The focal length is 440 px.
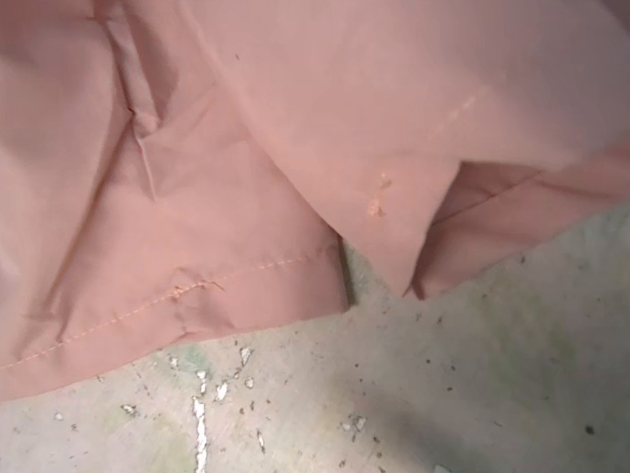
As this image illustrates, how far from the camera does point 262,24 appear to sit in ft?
0.379

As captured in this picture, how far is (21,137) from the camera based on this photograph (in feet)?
0.490

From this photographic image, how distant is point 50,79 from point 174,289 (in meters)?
0.078

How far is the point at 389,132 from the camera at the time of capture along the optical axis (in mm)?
101

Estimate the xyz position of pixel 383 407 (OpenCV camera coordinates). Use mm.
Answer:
(23, 54, 145)

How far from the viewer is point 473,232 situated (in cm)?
13.8

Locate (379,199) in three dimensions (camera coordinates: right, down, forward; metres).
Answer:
(0.016, -0.008, 0.115)

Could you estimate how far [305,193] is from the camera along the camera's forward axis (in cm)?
13.2

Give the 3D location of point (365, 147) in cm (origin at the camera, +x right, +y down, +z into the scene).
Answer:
(1.2, -1.9, 10.8)

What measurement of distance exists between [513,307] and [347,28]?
9.1cm

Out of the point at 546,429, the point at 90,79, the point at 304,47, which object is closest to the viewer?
the point at 304,47

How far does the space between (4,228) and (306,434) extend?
0.130 m

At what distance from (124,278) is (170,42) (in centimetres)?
8.5

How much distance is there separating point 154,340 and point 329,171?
9.7 cm

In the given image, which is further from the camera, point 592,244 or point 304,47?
point 592,244

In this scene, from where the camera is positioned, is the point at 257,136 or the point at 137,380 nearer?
the point at 257,136

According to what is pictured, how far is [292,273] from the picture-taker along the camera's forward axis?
0.510 feet

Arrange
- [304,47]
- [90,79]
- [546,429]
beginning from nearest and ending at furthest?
[304,47]
[546,429]
[90,79]

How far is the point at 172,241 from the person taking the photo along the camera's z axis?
6.58 inches

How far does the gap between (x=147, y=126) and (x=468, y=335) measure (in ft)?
0.440

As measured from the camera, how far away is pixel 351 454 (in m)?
0.146

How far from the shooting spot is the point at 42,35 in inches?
6.00

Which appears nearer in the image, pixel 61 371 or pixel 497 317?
pixel 497 317
